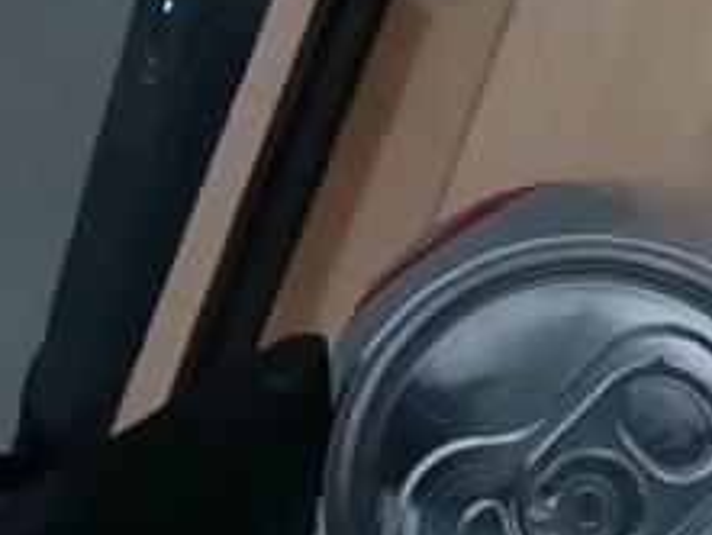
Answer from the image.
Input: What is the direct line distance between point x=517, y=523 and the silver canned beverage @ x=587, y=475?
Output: 0.8 cm.
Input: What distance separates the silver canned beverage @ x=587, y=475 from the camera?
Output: 10.0 cm.
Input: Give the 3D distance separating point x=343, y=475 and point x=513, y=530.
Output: 1.8 cm.
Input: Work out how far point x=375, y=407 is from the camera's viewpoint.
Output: 10.5 cm.
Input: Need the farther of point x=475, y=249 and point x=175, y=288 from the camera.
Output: Point x=175, y=288.
